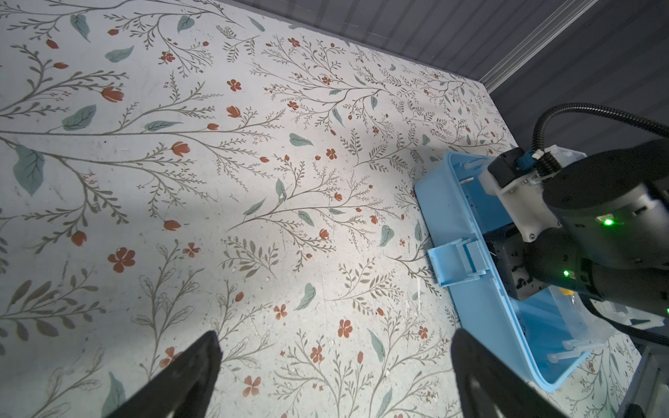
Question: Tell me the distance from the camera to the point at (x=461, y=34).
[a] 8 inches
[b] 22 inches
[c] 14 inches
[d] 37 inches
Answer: [b]

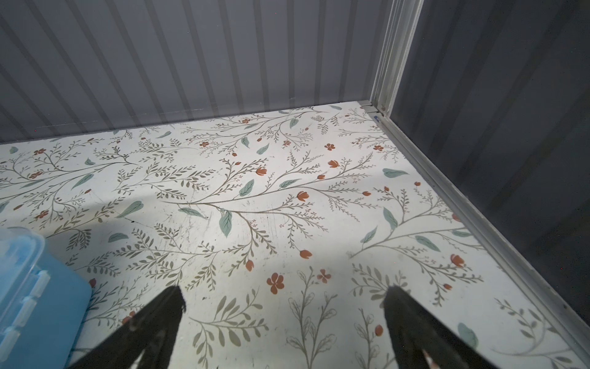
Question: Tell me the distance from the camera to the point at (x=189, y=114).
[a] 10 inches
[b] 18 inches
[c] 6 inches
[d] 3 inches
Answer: [b]

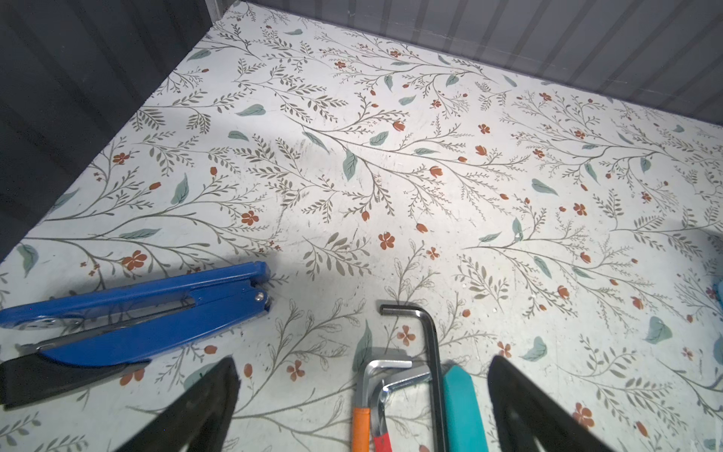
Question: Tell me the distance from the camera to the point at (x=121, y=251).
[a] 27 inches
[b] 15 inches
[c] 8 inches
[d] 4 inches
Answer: [c]

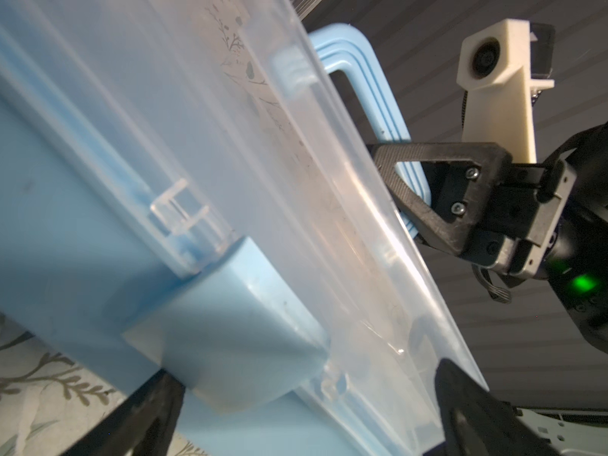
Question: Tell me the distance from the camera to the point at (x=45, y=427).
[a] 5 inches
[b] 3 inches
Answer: [a]

